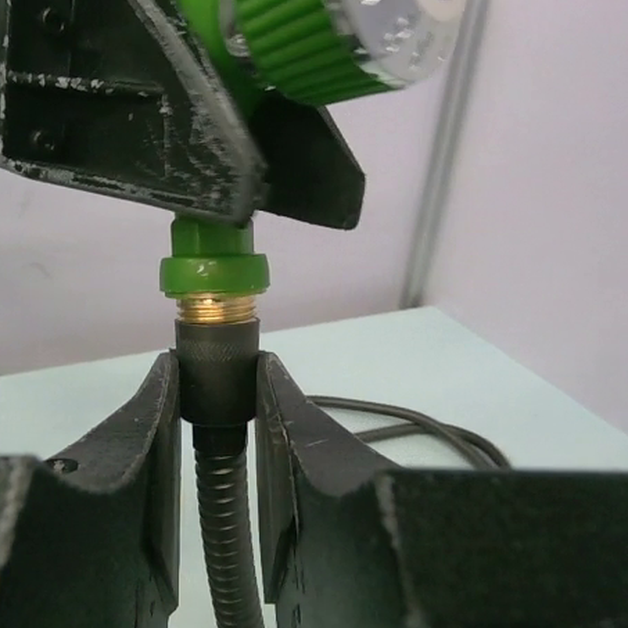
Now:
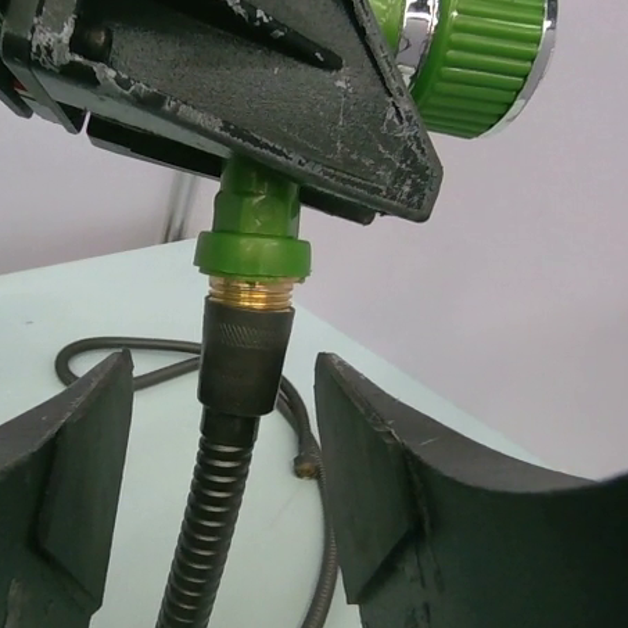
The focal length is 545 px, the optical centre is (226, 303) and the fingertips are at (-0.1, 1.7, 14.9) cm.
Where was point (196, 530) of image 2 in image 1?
[209, 535]
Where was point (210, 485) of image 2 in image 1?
[210, 493]
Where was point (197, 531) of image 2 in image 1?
[210, 537]
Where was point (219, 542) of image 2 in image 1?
[235, 544]
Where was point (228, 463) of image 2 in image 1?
[222, 471]
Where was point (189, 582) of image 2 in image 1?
[218, 582]
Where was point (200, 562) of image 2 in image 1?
[220, 563]
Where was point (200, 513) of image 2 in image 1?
[208, 520]
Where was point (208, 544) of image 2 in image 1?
[222, 546]
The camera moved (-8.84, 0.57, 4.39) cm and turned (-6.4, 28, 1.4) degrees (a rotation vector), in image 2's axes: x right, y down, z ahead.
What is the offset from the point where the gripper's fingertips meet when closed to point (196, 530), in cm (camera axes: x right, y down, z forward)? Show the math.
Match in image 1: (209, 535)
Lens distortion: small
Corrected for the turn = (209, 535) rotated by (6.4, -28, -1.4) degrees = (-73, 497)
Parallax in x = -73 − 196 = -269 px
Pixels from centre = -73 − 226 = -299 px
Depth = (focal length × move right − pixels from centre × move ahead) / parallax = (545 × (-8.84) − (-299) × 4.39) / (-269) = (-4817.8 − (-1312.61)) / (-269) = -3505.19 / (-269) = 13.0 cm
Right of the camera = (x − centre x) × depth / focal length = (196 − 226) × 13.0 / 545 = -0.7 cm
Down from the camera = (y − centre y) × depth / focal length = (530 − 303) × 13.0 / 545 = 5.4 cm
From the fingertips = (right, down, depth) − fingertips = (-0.7, 5.4, 13.0) − (-0.1, 1.7, 14.9) = (-0.6, 3.7, -1.9) cm
If I closed now, would that point be between the fingertips? maybe
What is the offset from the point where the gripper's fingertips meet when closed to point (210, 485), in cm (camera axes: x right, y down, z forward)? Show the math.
Match in image 1: (210, 493)
Lens distortion: small
Corrected for the turn = (210, 493) rotated by (6.4, -28, -1.4) degrees = (-74, 452)
Parallax in x = -74 − 210 = -284 px
Pixels from centre = -74 − 226 = -300 px
Depth = (focal length × move right − pixels from centre × move ahead) / parallax = (545 × (-8.84) − (-300) × 4.39) / (-284) = (-4817.8 − (-1317)) / (-284) = -3500.8 / (-284) = 12.3 cm
Right of the camera = (x − centre x) × depth / focal length = (210 − 226) × 12.3 / 545 = -0.4 cm
Down from the camera = (y − centre y) × depth / focal length = (485 − 303) × 12.3 / 545 = 4.1 cm
From the fingertips = (right, down, depth) − fingertips = (-0.4, 4.1, 12.3) − (-0.1, 1.7, 14.9) = (-0.3, 2.4, -2.6) cm
If I closed now, would that point be between the fingertips? maybe
